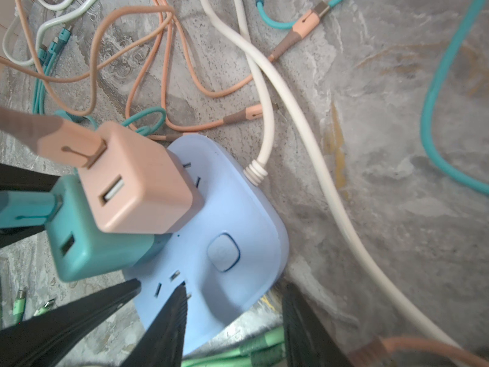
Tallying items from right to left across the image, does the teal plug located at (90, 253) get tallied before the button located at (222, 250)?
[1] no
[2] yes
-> [1]
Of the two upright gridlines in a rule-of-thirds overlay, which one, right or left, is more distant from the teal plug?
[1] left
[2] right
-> [2]
